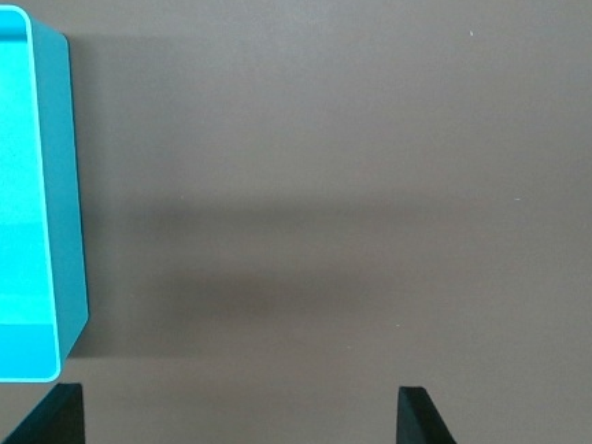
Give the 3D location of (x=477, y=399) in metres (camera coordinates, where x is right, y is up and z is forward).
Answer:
(0.203, -0.198, 0.611)

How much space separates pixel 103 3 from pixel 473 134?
1.269 feet

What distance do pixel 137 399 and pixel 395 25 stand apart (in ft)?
1.580

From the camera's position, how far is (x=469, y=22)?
1.681 feet

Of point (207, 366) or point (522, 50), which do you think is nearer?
point (522, 50)

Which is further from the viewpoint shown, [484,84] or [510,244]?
[510,244]

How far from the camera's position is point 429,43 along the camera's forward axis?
1.690 feet

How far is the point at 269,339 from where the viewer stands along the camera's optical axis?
0.582 meters

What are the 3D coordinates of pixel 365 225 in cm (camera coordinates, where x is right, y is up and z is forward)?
(7.1, -0.3, 55.7)

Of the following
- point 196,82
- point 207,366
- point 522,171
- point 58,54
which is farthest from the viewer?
point 207,366

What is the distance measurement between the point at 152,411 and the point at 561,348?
0.458 metres

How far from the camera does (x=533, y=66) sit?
1.723 feet

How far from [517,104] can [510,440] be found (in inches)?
14.93

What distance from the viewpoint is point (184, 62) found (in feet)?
1.668

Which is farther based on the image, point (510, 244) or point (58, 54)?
point (510, 244)

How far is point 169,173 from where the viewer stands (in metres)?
0.534

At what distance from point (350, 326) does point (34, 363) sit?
0.317 metres

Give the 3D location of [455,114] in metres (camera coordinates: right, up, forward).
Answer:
(0.160, 0.108, 0.533)

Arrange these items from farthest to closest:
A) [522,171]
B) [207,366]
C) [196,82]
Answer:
1. [207,366]
2. [522,171]
3. [196,82]

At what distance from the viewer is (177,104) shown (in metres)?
0.518

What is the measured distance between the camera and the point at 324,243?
55.9 cm

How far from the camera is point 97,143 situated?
0.523 metres

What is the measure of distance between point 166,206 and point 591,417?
0.531 m
